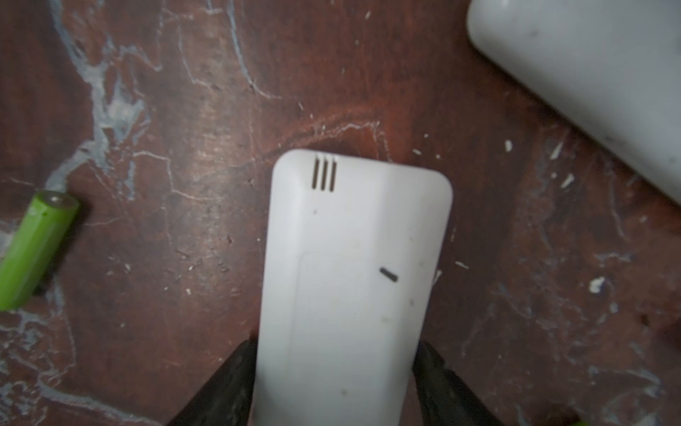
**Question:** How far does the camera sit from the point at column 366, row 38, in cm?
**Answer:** Approximately 7.7 cm

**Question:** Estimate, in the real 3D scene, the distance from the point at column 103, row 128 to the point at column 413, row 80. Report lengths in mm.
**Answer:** Approximately 105 mm

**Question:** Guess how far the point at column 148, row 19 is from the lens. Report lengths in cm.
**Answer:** Approximately 7.5 cm

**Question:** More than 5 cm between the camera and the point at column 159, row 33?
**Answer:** Yes

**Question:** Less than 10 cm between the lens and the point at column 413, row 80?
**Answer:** Yes

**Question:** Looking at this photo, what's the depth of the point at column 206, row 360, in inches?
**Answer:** Approximately 3.9 in

